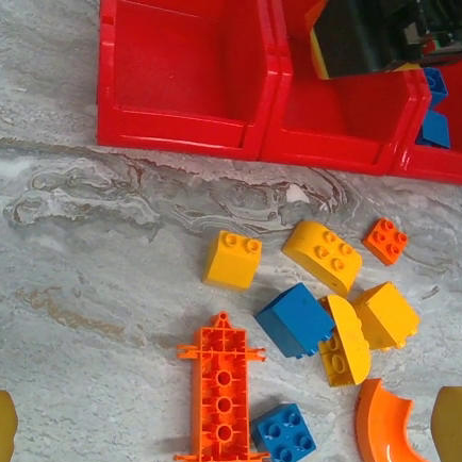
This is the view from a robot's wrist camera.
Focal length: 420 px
Someone ordered these by distance from the lens, farthest first: the blue cube at (434, 133), then the small blue brick at (280, 431). Is that wrong or correct? Return JSON.
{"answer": "correct"}
Measured horizontally, which is nearer the right border of the photo: the small blue brick at (280, 431) or the orange brick at (384, 242)? Return JSON.
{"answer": "the orange brick"}
Leave the rightmost of the two items and take the other. Which one gets taken, the small blue brick at (280, 431) or the blue cube at (434, 133)? Return JSON.
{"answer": "the small blue brick"}
If the orange brick at (384, 242) gets towed away from the middle of the image, which side goes first, right or left? Return JSON.
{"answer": "right"}
